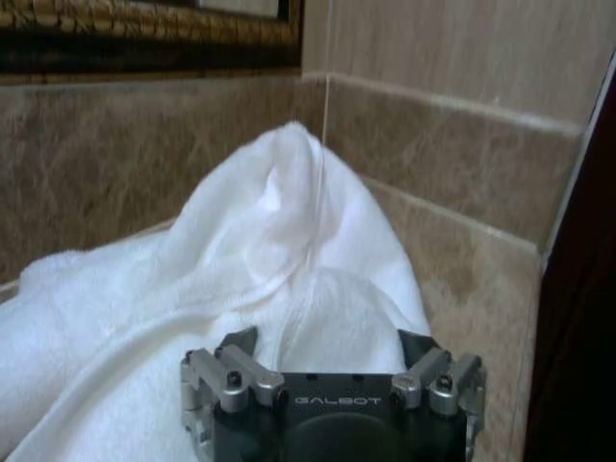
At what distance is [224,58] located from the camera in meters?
0.349

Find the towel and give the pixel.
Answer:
(278, 249)
